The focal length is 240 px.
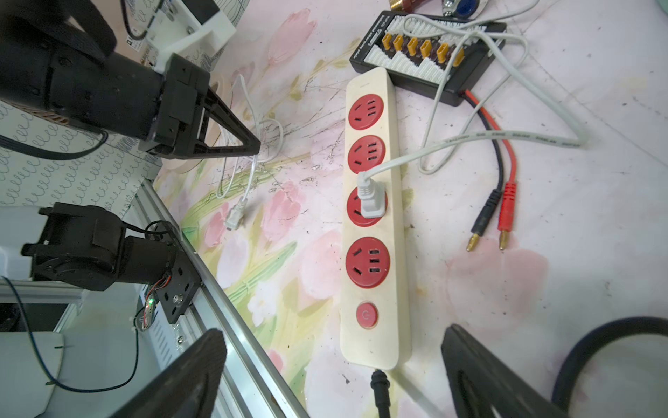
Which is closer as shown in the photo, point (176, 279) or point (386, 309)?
point (386, 309)

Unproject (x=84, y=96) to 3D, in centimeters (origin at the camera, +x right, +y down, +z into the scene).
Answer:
(-17.7, -7.4, 16.3)

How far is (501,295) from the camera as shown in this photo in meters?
0.162

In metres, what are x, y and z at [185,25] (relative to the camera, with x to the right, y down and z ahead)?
(-0.140, -0.161, 0.215)

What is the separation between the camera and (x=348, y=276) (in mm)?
193

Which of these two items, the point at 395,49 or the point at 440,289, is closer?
the point at 440,289

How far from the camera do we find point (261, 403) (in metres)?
0.232

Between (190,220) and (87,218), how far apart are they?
0.135 m

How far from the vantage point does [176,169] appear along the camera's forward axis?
462 millimetres

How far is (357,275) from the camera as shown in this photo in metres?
0.187

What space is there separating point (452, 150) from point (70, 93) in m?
0.289

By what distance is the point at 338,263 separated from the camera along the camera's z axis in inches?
9.17

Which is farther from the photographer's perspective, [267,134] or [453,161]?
[267,134]

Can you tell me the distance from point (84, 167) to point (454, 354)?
724 mm

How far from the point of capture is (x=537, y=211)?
165 millimetres

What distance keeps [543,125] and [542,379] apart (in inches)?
6.27

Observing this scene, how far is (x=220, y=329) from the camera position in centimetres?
29.1
